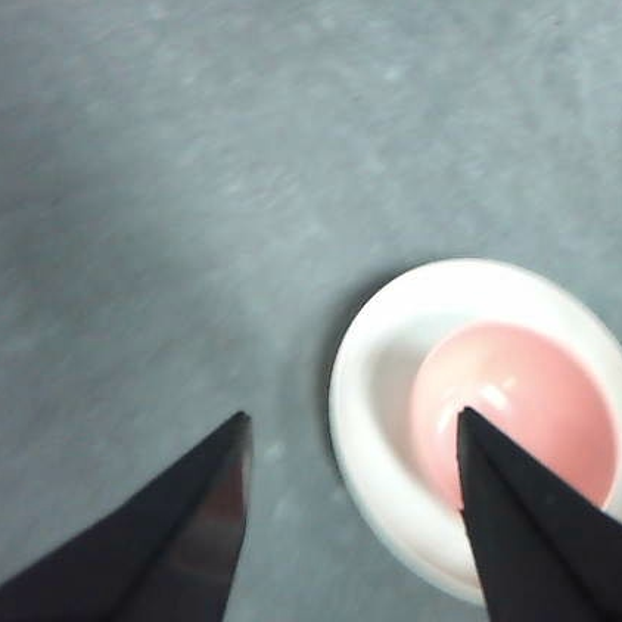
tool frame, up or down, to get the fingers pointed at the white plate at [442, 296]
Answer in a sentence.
Go down.
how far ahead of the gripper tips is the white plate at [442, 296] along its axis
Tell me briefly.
About 29.2 cm.
